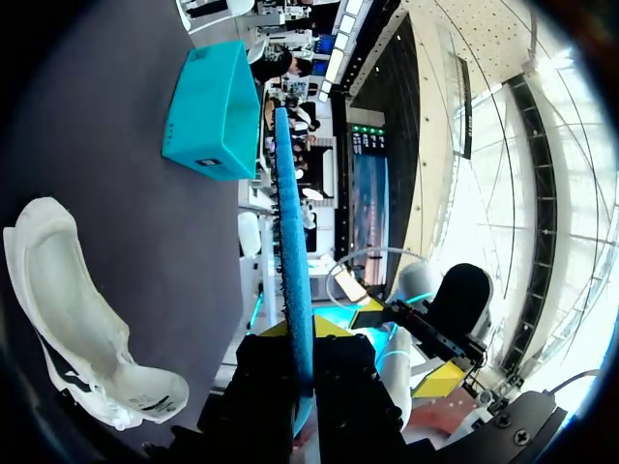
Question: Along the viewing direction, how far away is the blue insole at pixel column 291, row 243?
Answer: about 0.07 m

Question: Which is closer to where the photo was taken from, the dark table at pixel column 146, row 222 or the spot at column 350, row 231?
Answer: the dark table at pixel column 146, row 222

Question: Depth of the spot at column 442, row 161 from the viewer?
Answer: about 4.62 m

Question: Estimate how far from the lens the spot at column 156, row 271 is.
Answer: about 0.31 m

